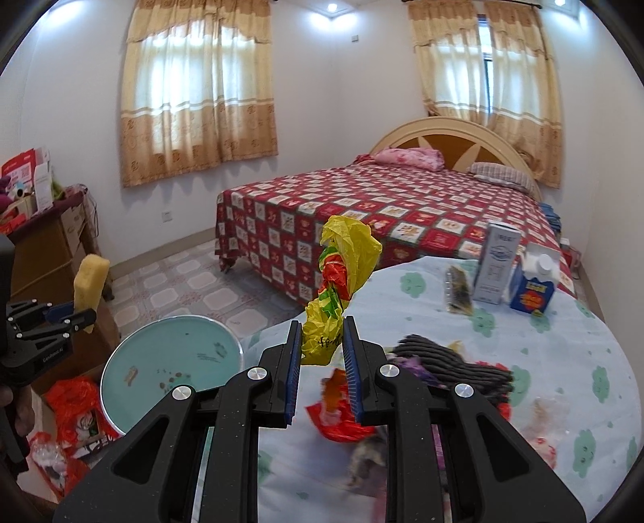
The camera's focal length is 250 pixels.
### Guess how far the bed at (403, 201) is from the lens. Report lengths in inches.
Roughly 33.1 in.

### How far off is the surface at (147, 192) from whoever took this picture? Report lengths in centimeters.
Estimated at 161.9 cm.

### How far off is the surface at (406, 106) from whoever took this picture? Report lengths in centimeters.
216.3 cm, roughly.

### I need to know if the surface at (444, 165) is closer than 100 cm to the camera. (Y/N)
N

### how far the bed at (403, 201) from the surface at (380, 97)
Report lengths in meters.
Just about 2.264 m.

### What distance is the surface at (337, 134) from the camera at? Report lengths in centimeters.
The surface at (337, 134) sits about 289.7 cm away.

